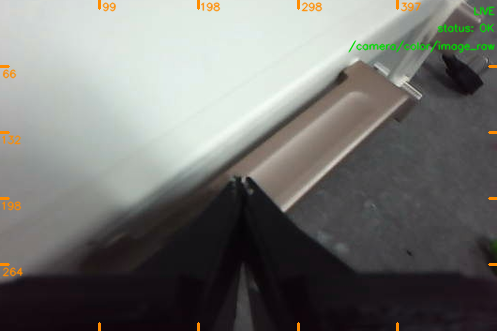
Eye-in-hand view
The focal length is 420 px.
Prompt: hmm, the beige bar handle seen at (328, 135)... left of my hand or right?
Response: right

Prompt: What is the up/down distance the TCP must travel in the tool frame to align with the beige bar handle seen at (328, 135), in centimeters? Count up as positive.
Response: +0.6

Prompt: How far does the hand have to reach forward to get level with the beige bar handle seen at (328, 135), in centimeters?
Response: 3.8

